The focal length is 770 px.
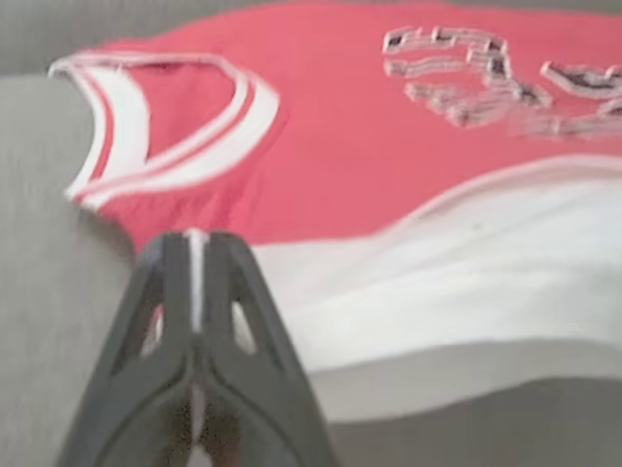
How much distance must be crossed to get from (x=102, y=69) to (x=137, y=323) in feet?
0.815

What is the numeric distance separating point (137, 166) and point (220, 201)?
3.8cm

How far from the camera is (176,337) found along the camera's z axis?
0.084m

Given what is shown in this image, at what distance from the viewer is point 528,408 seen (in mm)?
227

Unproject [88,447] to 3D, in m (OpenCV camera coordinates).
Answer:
(-0.021, 0.020, 0.070)

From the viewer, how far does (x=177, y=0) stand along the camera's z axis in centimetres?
43.8

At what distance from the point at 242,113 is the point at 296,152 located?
3.2 centimetres

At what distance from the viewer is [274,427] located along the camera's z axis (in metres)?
0.075

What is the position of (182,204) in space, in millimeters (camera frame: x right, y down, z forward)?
(-41, -9, 241)

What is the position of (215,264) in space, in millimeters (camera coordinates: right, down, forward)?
(-12, 4, 94)

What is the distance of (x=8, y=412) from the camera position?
19.2cm

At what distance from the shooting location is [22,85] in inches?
12.18

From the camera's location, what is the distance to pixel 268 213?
9.25 inches

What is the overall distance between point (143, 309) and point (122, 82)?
0.761ft

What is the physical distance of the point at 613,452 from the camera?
0.733ft

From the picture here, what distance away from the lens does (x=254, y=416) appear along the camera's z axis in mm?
76
